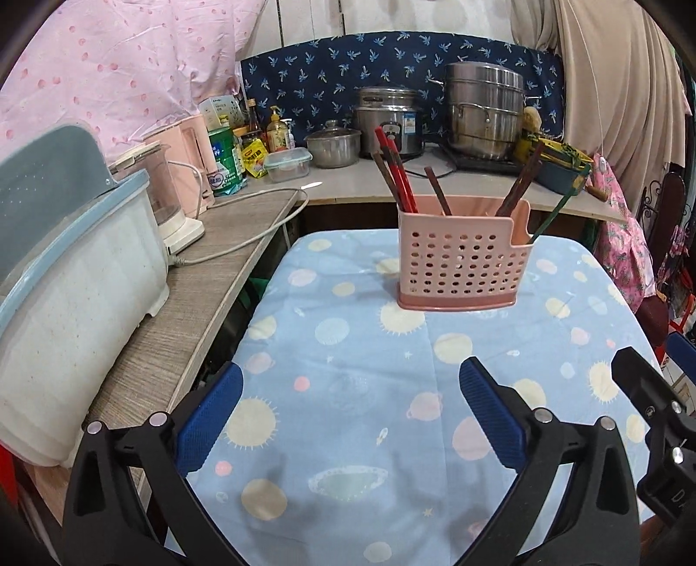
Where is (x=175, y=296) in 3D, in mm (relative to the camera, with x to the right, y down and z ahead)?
(-258, 21, 339)

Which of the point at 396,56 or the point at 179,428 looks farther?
the point at 396,56

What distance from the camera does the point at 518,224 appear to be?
12.58 inches

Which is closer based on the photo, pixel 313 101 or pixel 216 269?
pixel 216 269

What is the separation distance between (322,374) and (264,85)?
47.13 inches

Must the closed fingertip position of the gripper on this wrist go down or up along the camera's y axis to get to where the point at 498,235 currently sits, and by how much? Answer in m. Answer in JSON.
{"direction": "up", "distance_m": 0.090}

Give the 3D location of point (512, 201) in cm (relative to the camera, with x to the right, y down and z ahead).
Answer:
(18.9, -9.3, 25.6)

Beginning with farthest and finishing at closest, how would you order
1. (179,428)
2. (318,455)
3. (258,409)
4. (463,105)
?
(463,105) > (258,409) > (318,455) > (179,428)

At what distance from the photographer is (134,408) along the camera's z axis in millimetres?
196

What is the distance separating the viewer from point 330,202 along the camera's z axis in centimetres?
62.5

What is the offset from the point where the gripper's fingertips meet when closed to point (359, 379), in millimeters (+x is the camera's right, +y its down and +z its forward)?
(12, 76, 161)

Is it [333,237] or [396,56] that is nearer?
[333,237]

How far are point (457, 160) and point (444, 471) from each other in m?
0.805

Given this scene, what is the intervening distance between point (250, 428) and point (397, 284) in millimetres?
290

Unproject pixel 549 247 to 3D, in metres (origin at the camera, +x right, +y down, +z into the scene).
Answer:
(0.426, -0.074, 0.448)

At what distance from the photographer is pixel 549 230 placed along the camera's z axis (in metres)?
0.697

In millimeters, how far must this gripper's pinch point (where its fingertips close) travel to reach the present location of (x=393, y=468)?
169

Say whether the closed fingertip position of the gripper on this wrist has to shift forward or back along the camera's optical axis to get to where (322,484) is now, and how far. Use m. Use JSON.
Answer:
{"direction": "forward", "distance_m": 0.071}

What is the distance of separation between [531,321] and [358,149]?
74.7 cm

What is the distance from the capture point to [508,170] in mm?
697

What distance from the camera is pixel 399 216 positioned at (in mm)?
293

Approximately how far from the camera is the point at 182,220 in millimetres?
475

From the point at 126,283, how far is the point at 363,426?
0.311 m

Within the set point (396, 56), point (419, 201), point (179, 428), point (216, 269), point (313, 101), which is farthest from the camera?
point (313, 101)

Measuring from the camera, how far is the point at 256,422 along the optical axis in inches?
10.10

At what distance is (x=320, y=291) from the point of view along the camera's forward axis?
1.363 ft

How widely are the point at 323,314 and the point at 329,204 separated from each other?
37.1 cm
